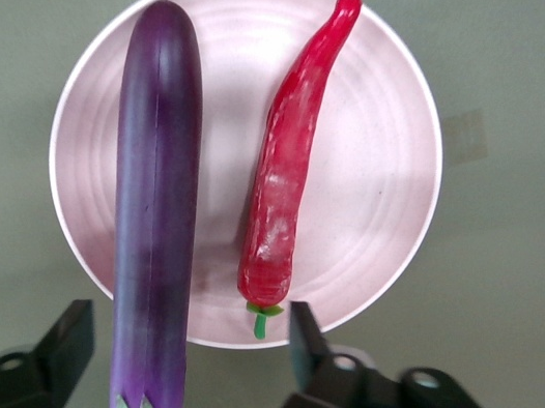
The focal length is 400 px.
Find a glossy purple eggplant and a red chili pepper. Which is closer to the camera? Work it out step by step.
Glossy purple eggplant: pixel (154, 201), depth: about 16.5 cm
Red chili pepper: pixel (289, 170), depth: about 20.6 cm
Compare the depths: 16.5 < 20.6
Closer: glossy purple eggplant
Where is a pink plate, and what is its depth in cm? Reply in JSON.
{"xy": [379, 170], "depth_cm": 21.8}
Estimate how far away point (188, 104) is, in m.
0.165
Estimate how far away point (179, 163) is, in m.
0.167
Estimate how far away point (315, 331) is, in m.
0.128
